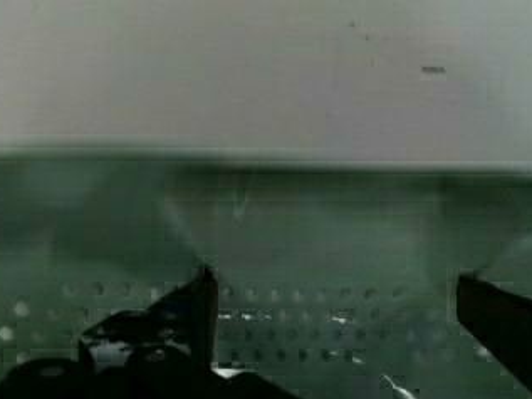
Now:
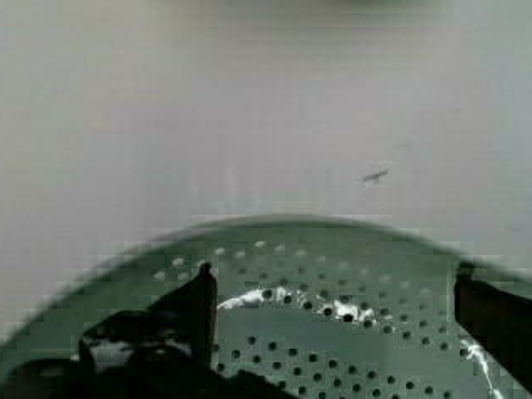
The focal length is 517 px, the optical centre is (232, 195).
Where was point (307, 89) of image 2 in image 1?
out of view
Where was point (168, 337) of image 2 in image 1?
on the gripper
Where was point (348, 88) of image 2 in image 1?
out of view
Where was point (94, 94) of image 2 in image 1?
out of view
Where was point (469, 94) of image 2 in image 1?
out of view
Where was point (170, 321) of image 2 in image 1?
on the gripper
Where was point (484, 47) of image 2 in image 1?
out of view
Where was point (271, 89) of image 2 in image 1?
out of view
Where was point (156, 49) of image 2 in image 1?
out of view
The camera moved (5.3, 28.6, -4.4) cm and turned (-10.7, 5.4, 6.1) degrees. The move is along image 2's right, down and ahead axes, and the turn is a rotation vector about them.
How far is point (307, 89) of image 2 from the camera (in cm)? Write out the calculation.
In image 1: out of view, so can't triangulate
Estimated depth ≈ 20.7 cm
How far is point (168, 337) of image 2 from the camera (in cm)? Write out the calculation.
In image 1: it moves with the camera, so can't triangulate
Estimated depth ≈ 12.1 cm
